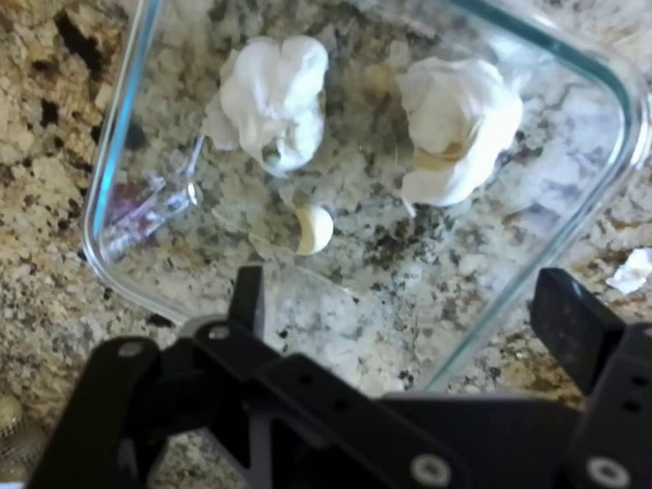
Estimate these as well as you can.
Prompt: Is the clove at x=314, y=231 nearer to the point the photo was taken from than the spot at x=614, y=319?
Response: no

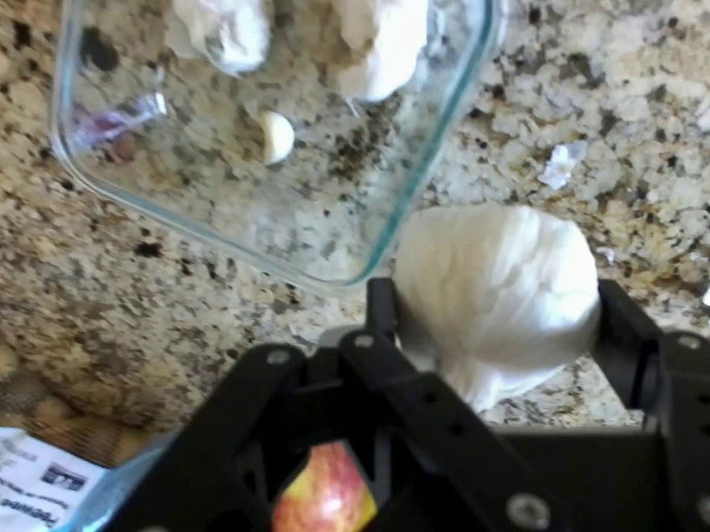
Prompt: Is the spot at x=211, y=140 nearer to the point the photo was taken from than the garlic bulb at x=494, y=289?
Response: no

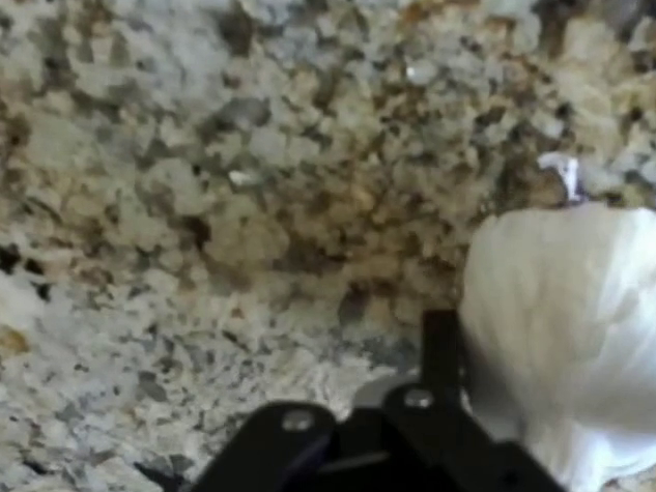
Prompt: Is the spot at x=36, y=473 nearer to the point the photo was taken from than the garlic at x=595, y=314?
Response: no

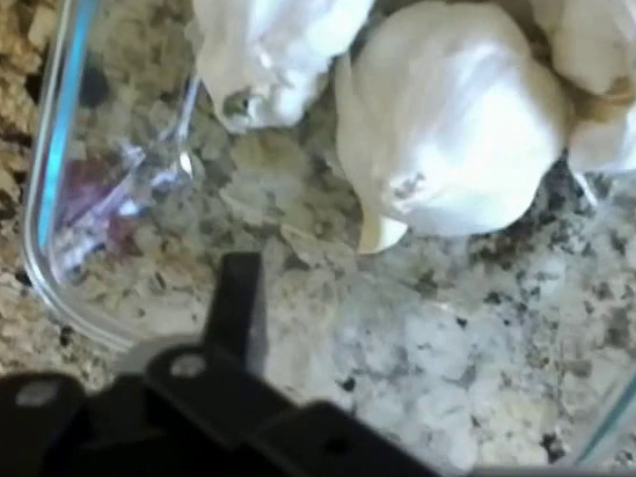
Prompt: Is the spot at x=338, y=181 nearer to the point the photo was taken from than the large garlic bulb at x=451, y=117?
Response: no

